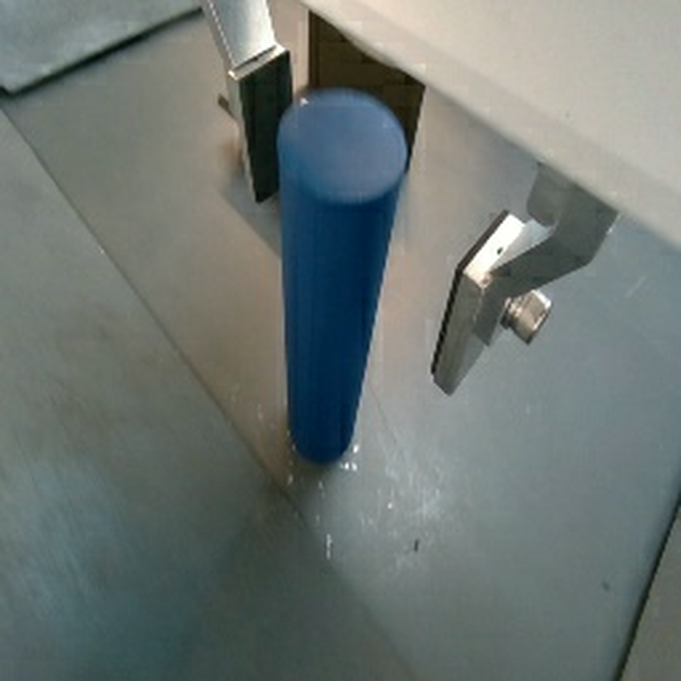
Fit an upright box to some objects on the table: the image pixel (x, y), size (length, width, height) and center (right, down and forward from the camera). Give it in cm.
- blue cylinder: [341, 152]; [3.9, 3.8, 14.9]; [-0.5, -0.4, 19.0] cm

